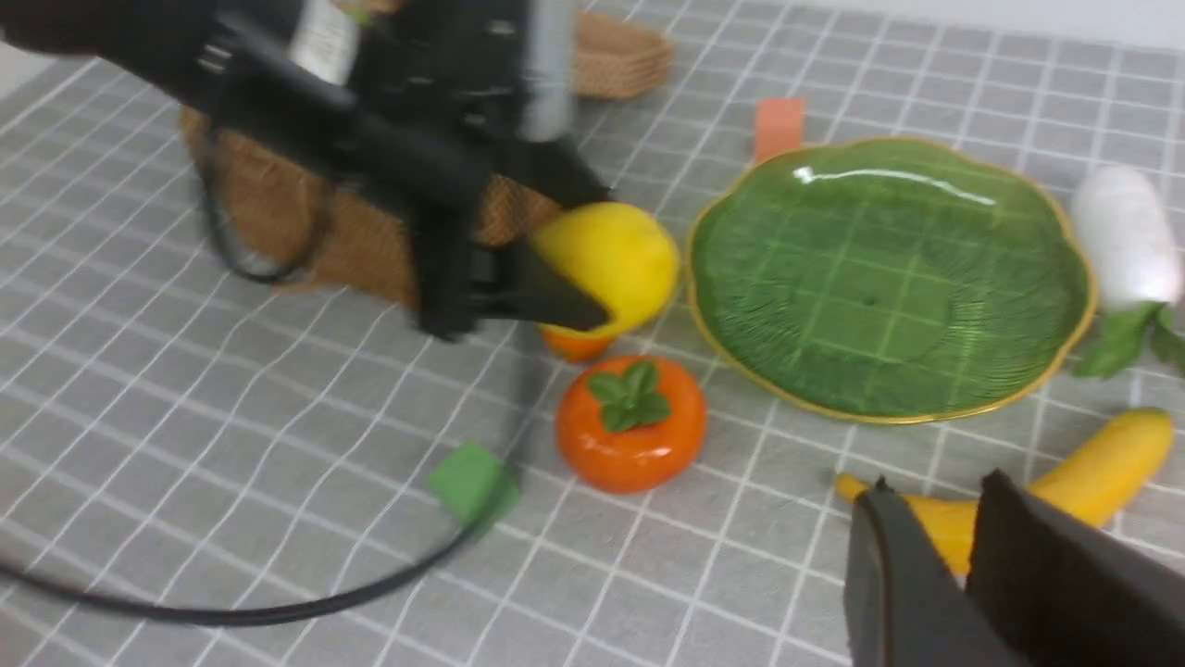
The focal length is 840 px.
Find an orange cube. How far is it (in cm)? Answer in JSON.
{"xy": [779, 125], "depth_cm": 64.4}
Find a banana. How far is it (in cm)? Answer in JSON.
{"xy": [1093, 468], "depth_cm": 43.7}
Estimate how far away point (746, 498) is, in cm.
48.4
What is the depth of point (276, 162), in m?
0.549
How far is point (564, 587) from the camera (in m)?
0.464
